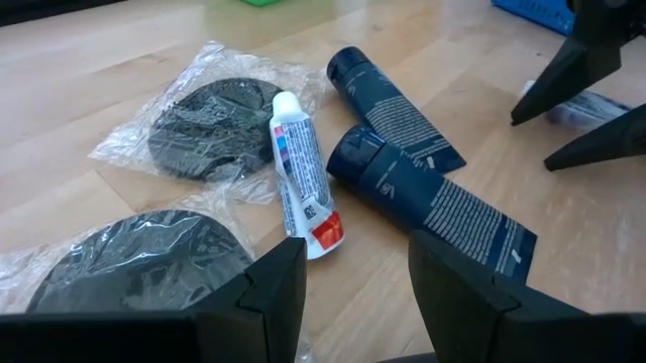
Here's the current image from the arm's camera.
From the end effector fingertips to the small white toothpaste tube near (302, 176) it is 4cm.
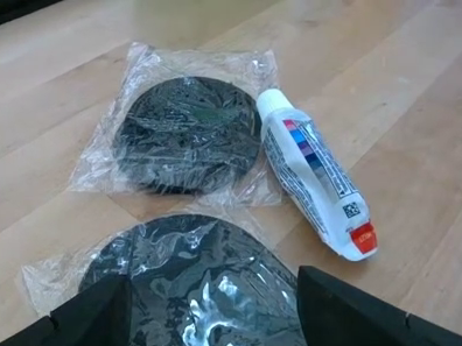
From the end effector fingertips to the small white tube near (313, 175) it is 7cm.
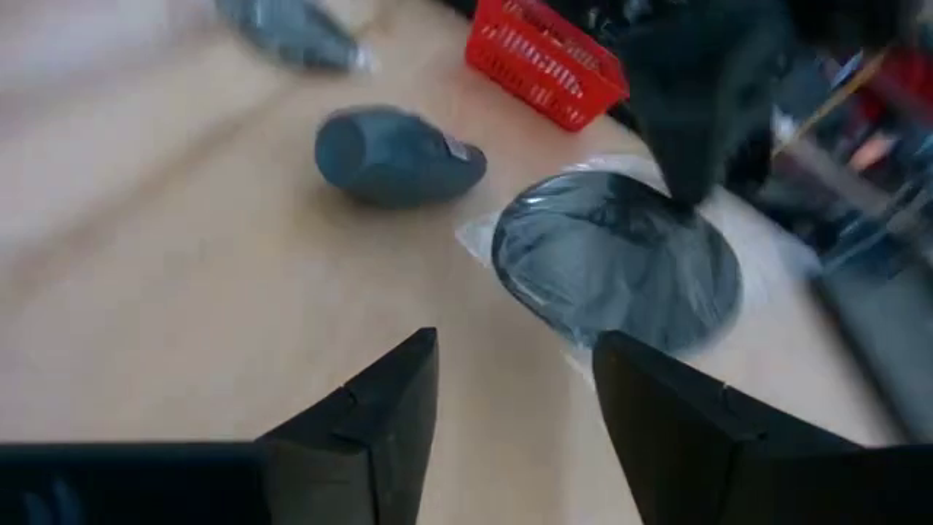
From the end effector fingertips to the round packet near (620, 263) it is 8cm.
